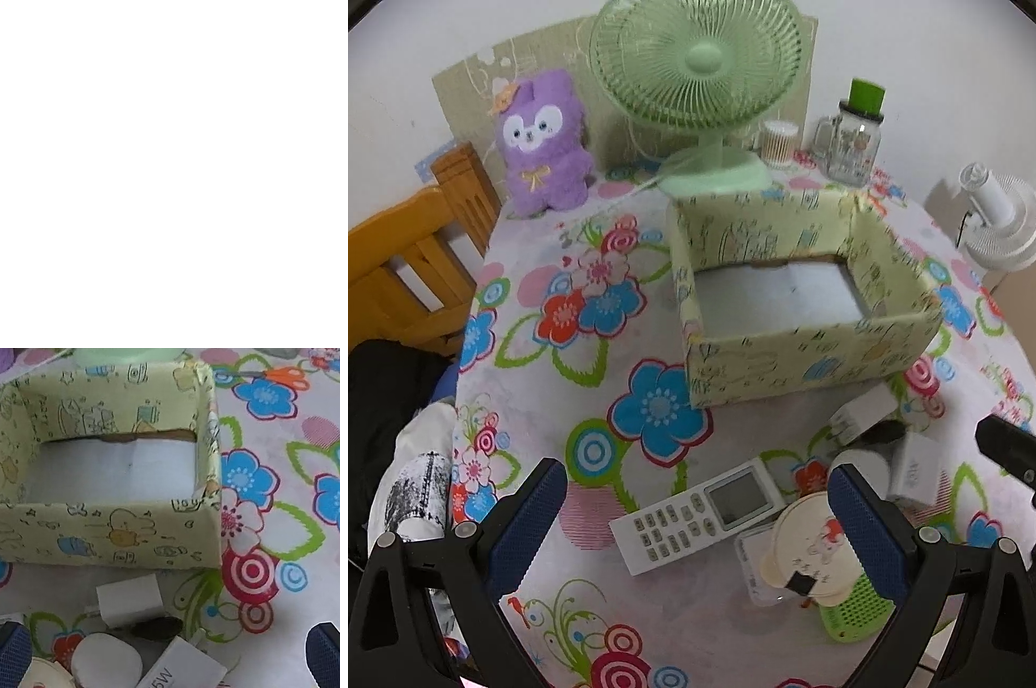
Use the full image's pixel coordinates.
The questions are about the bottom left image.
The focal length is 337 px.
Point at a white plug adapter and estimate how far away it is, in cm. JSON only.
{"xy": [129, 599], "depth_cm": 23.4}
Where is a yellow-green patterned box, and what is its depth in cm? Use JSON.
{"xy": [89, 533], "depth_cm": 22.2}
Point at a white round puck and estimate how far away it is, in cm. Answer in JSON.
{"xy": [107, 665], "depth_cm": 23.1}
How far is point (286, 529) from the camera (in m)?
0.293
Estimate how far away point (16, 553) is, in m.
0.260
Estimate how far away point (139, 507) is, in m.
0.198
